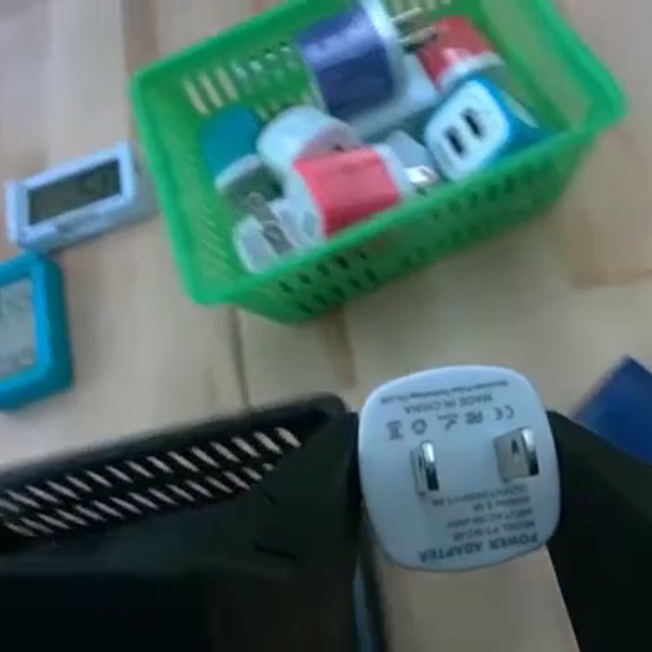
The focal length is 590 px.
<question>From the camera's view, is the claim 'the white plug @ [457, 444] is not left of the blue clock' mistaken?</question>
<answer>no</answer>
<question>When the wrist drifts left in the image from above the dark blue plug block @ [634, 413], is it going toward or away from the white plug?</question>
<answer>toward</answer>
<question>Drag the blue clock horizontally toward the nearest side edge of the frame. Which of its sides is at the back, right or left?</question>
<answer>right</answer>
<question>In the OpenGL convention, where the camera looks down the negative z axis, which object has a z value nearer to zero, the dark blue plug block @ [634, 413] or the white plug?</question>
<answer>the white plug</answer>
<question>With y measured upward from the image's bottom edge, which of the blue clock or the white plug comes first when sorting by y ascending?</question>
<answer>the white plug</answer>
